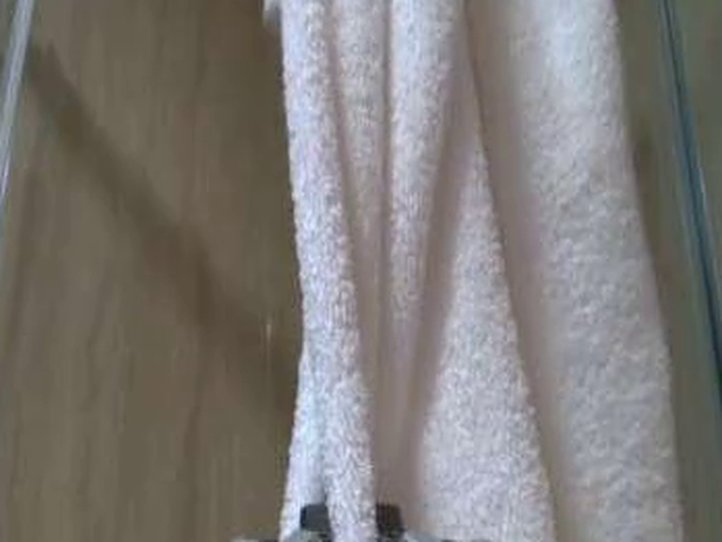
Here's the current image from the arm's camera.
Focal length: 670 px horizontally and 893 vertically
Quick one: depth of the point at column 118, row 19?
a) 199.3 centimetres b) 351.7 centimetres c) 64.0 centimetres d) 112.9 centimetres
d)
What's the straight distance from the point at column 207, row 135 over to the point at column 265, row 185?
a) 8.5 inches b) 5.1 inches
b)
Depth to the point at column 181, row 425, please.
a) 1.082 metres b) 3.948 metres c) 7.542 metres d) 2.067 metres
a)
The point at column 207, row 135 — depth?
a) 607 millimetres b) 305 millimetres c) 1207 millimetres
c)
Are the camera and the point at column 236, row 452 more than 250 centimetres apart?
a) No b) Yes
a)
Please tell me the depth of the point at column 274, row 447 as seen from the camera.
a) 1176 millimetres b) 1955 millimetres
a)
